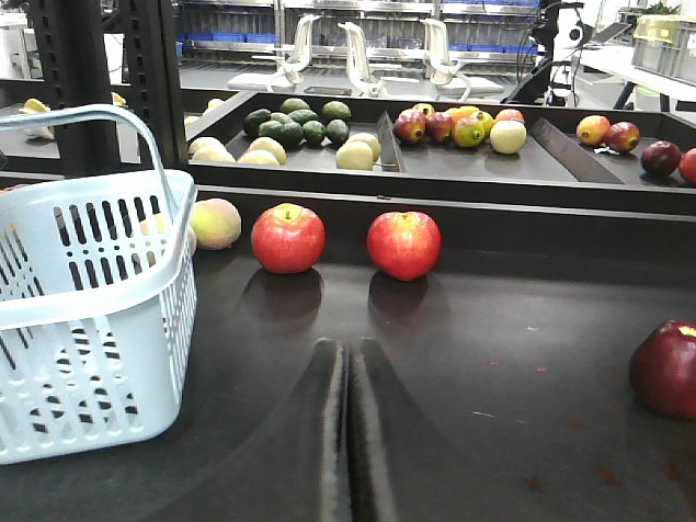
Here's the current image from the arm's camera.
1. Give an estimate of the distance between the basket @ column 91, row 316 and the spot at column 525, row 337. Use cm.
Close to 46.0 centimetres.
2. Need the closer of the darker apple @ column 666, row 370 and the basket @ column 91, row 316 to the camera.
The basket is closer to the camera.
3. in the picture how much farther away the spot at column 385, row 103 is than the spot at column 544, row 412
Use cm.
It's 103.5 centimetres deeper.
4. How far is the spot at column 272, row 269 from where the picture was taken in cm?
Its depth is about 71.1 centimetres.
5. How much further from the lens than the spot at column 525, row 337 is the spot at column 60, row 37 in cm?
The spot at column 60, row 37 sits 15.8 centimetres further back.
6. Is the gap between the camera and the spot at column 429, row 170 smaller than 200 centimetres? True or false?
True
